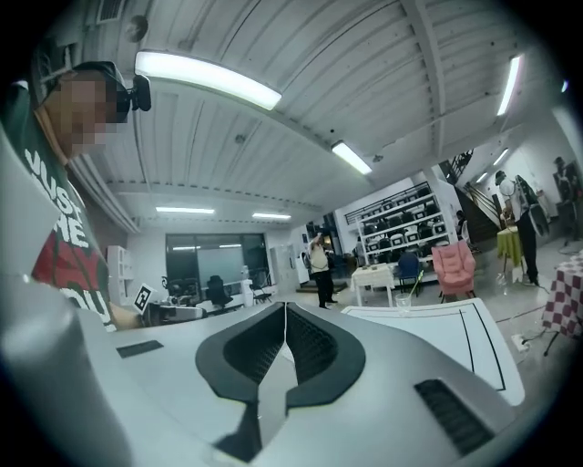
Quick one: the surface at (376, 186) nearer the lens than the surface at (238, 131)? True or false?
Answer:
false
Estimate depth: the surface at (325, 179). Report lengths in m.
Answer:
approx. 3.05 m
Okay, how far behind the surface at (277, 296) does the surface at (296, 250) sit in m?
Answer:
approx. 1.15 m
